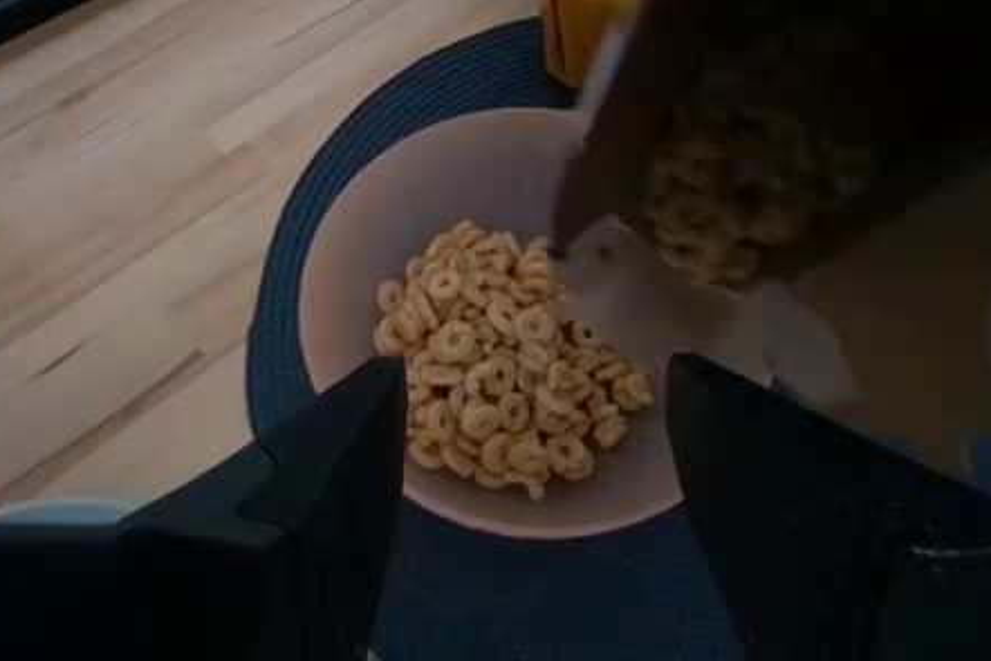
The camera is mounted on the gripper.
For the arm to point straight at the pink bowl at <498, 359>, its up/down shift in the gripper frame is 3 inches down.
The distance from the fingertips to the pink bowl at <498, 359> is 7 inches.
